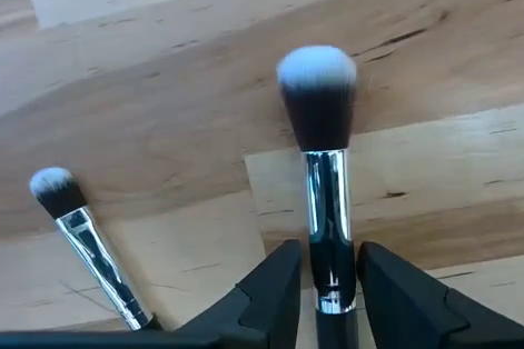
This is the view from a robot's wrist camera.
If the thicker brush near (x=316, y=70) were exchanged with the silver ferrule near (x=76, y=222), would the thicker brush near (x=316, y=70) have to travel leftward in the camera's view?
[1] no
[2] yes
2
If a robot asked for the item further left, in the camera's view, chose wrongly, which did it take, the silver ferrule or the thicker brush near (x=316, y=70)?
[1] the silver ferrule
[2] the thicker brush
2
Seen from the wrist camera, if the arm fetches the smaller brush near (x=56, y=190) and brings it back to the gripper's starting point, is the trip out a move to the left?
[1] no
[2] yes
2
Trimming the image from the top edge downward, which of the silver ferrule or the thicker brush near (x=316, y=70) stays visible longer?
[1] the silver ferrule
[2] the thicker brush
1
